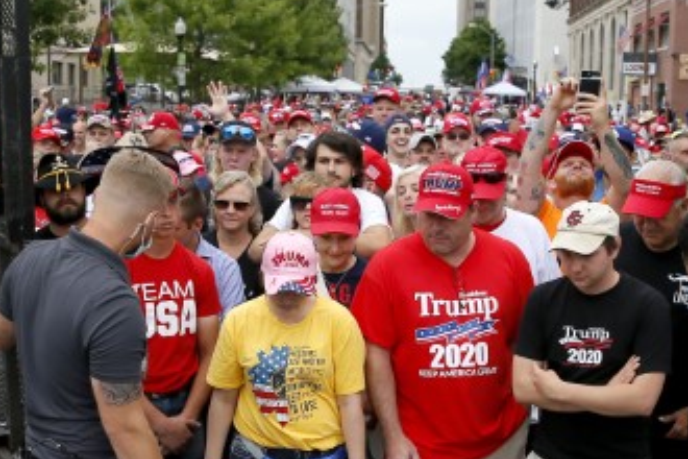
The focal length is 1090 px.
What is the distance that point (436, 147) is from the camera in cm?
980

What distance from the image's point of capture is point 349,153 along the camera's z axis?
20.9ft

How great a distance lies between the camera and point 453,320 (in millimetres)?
4490

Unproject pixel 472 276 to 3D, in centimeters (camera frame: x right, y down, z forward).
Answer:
(54, 20, 454)

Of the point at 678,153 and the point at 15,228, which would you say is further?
the point at 678,153

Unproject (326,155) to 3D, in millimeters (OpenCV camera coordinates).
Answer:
(-96, -414, 6291)

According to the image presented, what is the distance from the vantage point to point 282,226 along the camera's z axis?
19.8 feet

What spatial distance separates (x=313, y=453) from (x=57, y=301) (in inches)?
51.1

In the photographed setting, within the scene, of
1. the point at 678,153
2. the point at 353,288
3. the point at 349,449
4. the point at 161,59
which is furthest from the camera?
the point at 161,59

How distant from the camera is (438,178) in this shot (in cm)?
438

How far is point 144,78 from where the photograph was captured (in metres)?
44.6

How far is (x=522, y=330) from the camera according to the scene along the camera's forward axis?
423cm

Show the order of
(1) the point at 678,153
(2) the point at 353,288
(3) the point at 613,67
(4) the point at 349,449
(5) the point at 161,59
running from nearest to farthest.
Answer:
1. (4) the point at 349,449
2. (2) the point at 353,288
3. (1) the point at 678,153
4. (5) the point at 161,59
5. (3) the point at 613,67

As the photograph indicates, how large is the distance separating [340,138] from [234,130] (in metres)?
1.23

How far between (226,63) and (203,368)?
42539mm

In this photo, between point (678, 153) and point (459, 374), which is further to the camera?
point (678, 153)

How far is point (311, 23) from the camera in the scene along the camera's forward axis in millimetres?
65900

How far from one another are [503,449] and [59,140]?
779 cm

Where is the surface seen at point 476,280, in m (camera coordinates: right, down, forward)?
(0.55, 0.22, 4.54)

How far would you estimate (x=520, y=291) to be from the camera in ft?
15.2

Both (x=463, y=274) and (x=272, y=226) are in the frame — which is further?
(x=272, y=226)

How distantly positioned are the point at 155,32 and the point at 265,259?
138 ft

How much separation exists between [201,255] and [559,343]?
1.82 meters
